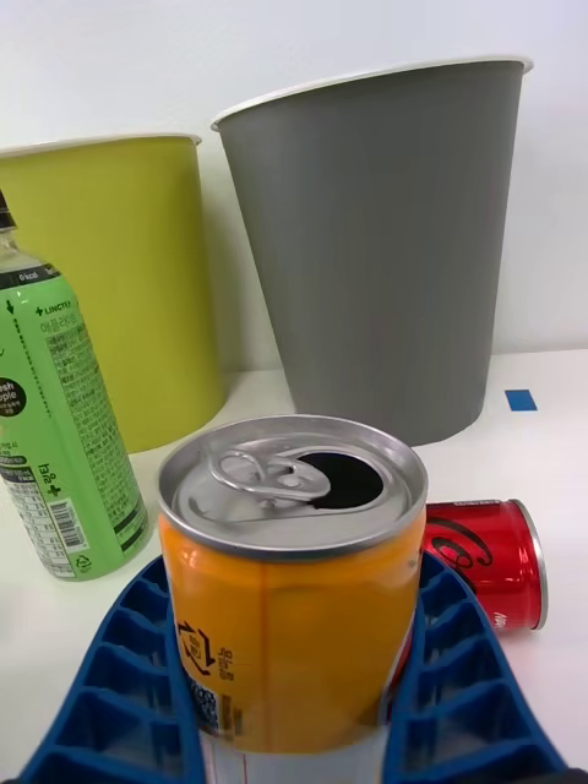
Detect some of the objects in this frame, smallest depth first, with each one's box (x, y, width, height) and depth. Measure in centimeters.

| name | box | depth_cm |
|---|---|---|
| red can | [424, 500, 124, 130] | 18.4 |
| green plastic bottle | [0, 191, 149, 390] | 23.9 |
| gray bin | [213, 58, 317, 387] | 27.0 |
| yellow-green bin | [0, 135, 224, 317] | 31.8 |

